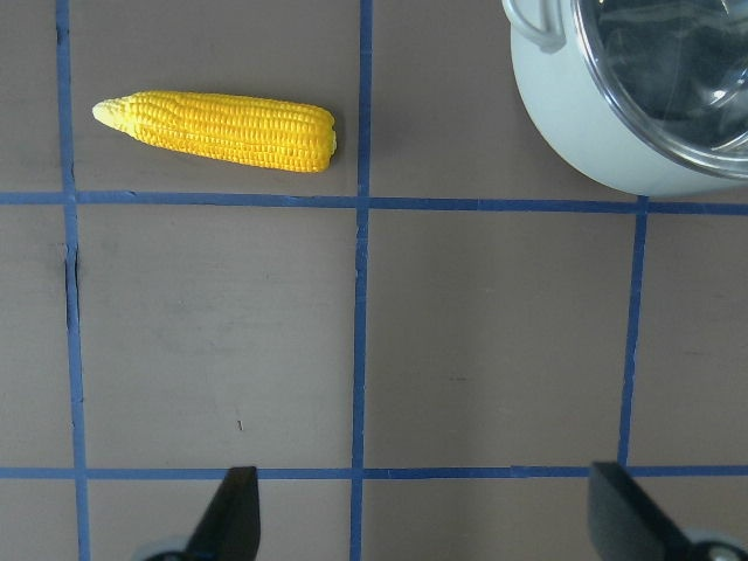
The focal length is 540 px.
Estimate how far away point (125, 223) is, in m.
0.45
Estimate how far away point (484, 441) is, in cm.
48.1
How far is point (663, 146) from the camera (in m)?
0.33
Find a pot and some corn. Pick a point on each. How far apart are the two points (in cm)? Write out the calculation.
Pot: pixel (584, 129), depth ≈ 36.2 cm
Corn: pixel (217, 131), depth ≈ 39.7 cm
Gap across the image ≈ 25.6 cm
Depth gap = 39.7 - 36.2 = 3.5 cm
Total distance = √(gap across the image² + depth gap²) = √(25.6² + 3.5²) = 25.8 cm
